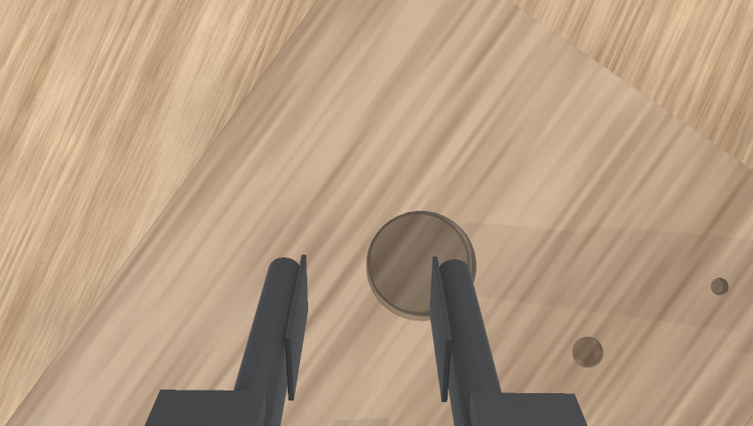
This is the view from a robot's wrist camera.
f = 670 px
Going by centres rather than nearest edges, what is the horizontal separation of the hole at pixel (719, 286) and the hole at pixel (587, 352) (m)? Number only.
0.042
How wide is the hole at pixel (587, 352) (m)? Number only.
0.009
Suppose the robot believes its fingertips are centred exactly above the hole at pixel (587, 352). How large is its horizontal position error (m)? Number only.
0.065
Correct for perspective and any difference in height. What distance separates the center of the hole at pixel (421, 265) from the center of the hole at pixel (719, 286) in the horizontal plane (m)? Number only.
0.086
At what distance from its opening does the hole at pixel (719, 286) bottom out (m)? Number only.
0.004
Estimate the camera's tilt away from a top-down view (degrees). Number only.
3
